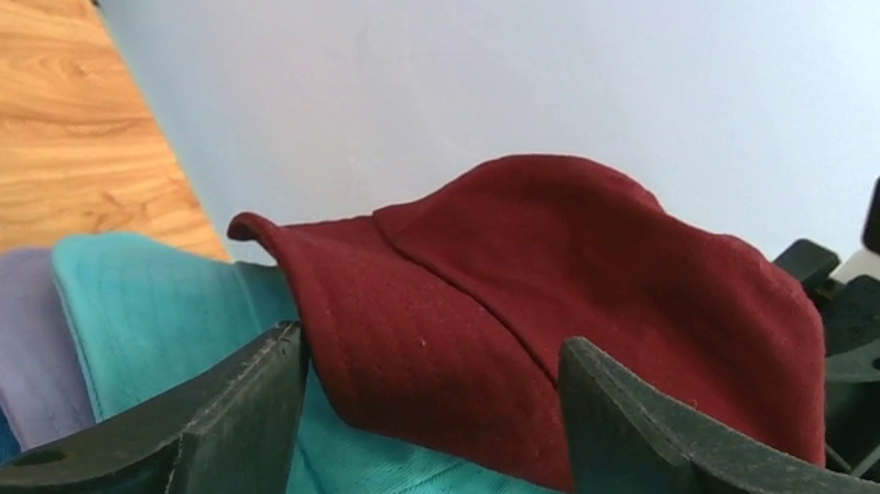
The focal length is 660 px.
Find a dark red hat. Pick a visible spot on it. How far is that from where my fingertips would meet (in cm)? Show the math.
Where the fingertips would meet: at (430, 343), depth ≈ 14.9 cm
Dark red hat: at (447, 285), depth ≈ 17.4 cm
Ahead = object depth − fingertip depth = 17.4 − 14.9 = 2.5 cm
Right of the fingertips ≈ 0.4 cm
Down from the fingertips ≈ -1.2 cm
Distance = √(ahead² + right² + down²) = √(2.5² + 0.4² + (-1.2)²) = 2.8 cm
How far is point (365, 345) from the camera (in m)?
0.15
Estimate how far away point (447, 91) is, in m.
0.69
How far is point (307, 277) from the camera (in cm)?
15.5
